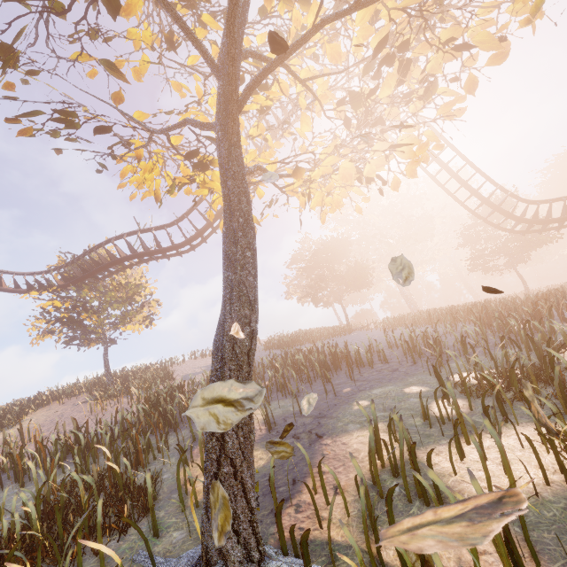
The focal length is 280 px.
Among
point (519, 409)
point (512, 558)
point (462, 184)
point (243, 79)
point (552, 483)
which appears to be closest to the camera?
point (512, 558)

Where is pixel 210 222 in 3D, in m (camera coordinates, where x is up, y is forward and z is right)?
(3.71, 17.34, -4.47)

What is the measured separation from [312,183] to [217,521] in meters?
6.64

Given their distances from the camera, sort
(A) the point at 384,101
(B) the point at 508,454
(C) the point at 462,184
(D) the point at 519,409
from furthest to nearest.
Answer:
1. (C) the point at 462,184
2. (A) the point at 384,101
3. (D) the point at 519,409
4. (B) the point at 508,454

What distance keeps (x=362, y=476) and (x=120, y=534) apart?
414 cm

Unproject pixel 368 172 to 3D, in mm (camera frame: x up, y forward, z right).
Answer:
(2508, 6395, 1908)

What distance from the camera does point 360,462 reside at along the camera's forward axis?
5074 millimetres

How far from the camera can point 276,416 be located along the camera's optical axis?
8.67m

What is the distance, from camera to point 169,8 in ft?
11.3

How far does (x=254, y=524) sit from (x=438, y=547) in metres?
3.08

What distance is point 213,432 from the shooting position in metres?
2.95

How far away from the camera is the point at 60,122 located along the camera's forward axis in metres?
4.62

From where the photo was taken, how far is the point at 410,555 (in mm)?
2531

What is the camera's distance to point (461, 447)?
14.7 ft

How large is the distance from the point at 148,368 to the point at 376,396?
2445cm

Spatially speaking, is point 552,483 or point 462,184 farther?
point 462,184

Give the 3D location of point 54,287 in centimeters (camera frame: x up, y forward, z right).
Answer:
(-29, 2055, -1660)

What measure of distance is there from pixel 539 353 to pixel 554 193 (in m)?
80.3

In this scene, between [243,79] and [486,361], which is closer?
[243,79]

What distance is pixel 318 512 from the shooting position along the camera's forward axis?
3.75 metres

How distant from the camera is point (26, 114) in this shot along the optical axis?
455cm

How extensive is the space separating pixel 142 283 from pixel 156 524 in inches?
962

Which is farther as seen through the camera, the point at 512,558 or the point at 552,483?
the point at 552,483
